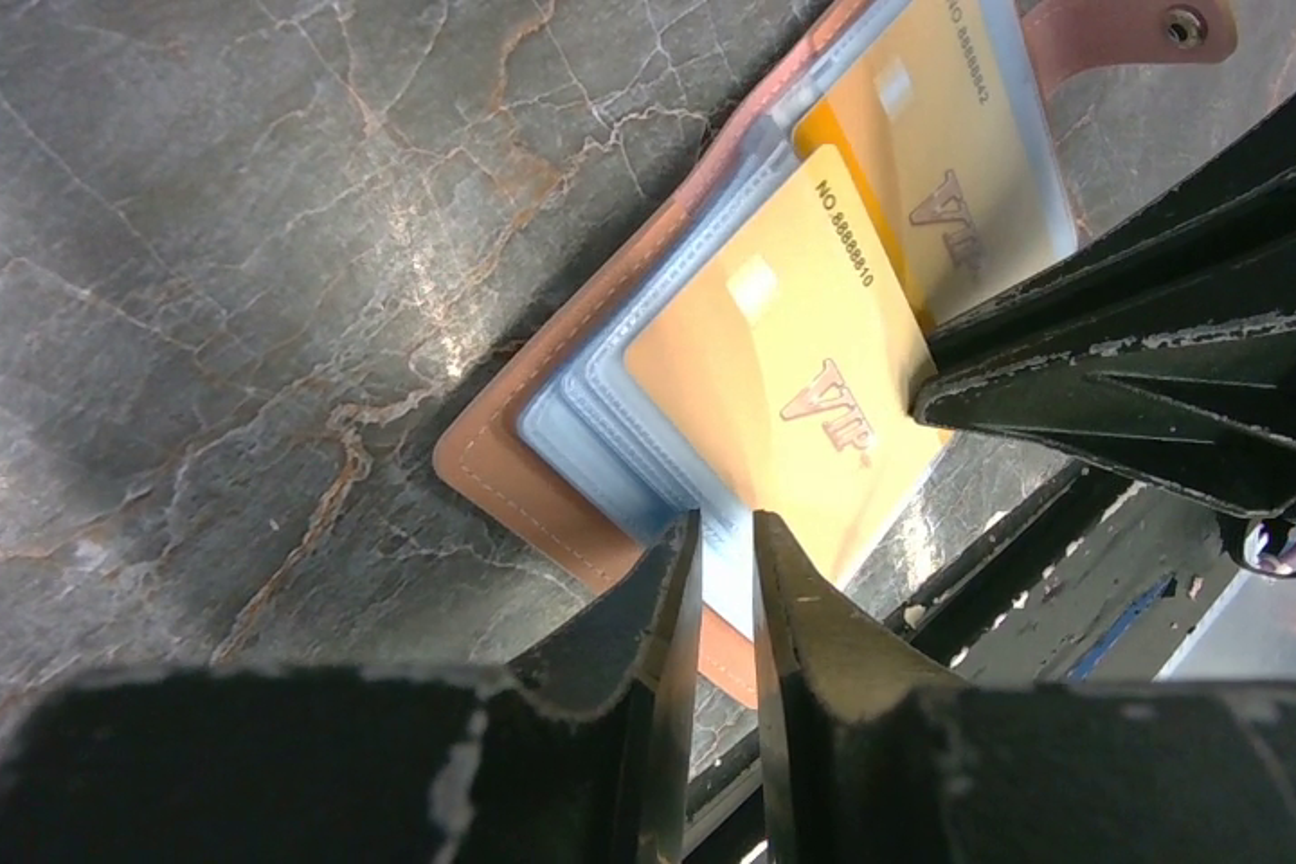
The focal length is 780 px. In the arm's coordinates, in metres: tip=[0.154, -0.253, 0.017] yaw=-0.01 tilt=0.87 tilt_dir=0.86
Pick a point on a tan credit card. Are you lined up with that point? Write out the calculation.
Tan credit card: at (776, 359)
Spot straight below the gripper: (718, 528)
Error right in the picture ≈ 0.012 m
Error up in the picture ≈ 0.032 m
Picture right, in the arm's axes = (cos(yaw), sin(yaw)) = (cos(-0.01), sin(-0.01)) = (1.000, -0.010)
Picture up, in the arm's axes = (-sin(yaw), cos(yaw)) = (0.010, 1.000)
Move = error right × picture right + error up × picture up = 0.012 × (1.000, -0.010) + 0.032 × (0.010, 1.000) = (0.012, 0.032) m
Target = tip + move = (0.154, -0.253) + (0.012, 0.032) = (0.166, -0.221) m
Length of the move = √(0.012² + 0.032²) = 0.034 m
Lined up (within 0.02 m)? 0.034 ≥ 0.02, so no
